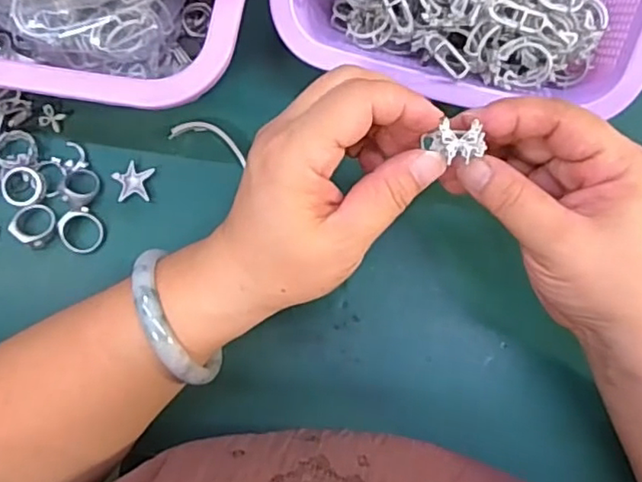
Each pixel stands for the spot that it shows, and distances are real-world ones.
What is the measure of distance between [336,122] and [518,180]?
85mm

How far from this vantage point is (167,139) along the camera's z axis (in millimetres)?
354

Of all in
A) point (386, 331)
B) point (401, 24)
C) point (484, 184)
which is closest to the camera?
point (484, 184)

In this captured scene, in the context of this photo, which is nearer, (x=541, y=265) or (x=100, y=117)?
(x=541, y=265)

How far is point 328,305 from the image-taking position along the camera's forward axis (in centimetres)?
34.2

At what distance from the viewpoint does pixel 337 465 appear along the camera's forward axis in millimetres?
273

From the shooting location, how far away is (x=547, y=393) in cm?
33.5

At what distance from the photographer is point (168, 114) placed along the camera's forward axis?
0.350m

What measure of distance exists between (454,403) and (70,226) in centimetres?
24.2

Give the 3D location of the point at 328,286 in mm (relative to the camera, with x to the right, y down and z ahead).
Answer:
(3, 19, 254)

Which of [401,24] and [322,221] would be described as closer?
[322,221]

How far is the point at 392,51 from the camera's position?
32.4 centimetres

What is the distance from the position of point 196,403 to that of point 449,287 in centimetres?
15.4

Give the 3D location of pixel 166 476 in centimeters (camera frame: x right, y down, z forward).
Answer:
(-7.0, 10.7, 27.1)

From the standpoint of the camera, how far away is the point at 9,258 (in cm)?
34.4

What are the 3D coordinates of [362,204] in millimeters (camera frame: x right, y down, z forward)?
(17, -15, 243)

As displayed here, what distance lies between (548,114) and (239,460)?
0.648ft

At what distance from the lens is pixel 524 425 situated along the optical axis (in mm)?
333

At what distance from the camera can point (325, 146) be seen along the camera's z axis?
231 mm

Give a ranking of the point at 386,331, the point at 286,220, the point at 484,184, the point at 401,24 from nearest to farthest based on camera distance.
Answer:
the point at 286,220, the point at 484,184, the point at 401,24, the point at 386,331

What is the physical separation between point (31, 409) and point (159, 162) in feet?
0.512

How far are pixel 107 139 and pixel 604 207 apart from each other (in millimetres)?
274
